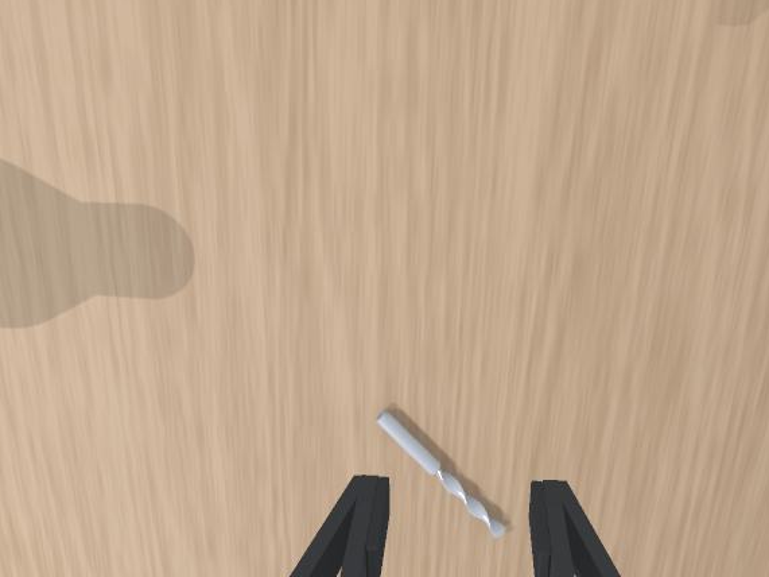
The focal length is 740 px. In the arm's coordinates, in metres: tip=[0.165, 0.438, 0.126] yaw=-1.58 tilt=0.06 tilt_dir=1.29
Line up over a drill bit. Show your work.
Drill bit: pixel (434, 468)
Spot straight below the gripper: (482, 293)
Gap right in the image ≈ -0.015 m
Gap up in the image ≈ -0.069 m
Image right, in the arm's axes = (cos(yaw), sin(yaw)) = (cos(-1.58), sin(-1.58)) = (-0.009, -1.000)
Image up, in the arm's axes = (-sin(yaw), cos(yaw)) = (1.000, -0.009)
Move = gap right × image right + gap up × image up = -0.015 × (-0.009, -1.000) + (-0.069) × (1.000, -0.009) = (-0.069, 0.016) m
New position = tip + move = (0.165, 0.438) + (-0.069, 0.016) = (0.096, 0.454) m
Length of the move = √((-0.069)² + 0.016²) = 0.071 m
Lined up before the move (within 0.02 m)? 0.071 ≥ 0.02, so no
